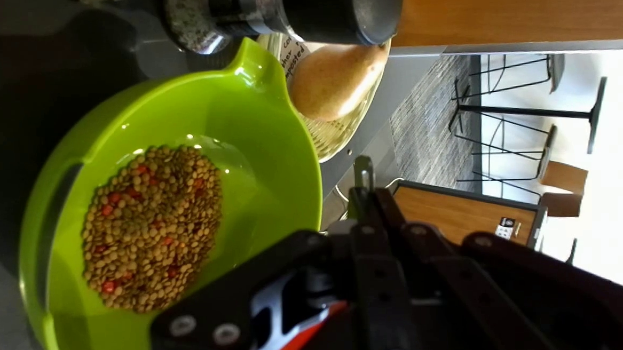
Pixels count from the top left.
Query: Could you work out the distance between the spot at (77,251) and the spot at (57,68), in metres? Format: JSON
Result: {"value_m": 0.108}
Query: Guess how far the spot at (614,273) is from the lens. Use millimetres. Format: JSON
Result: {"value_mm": 3729}
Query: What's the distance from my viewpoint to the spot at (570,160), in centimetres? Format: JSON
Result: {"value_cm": 354.1}
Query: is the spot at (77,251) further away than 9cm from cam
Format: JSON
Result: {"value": true}
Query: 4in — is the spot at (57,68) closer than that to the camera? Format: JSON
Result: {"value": false}
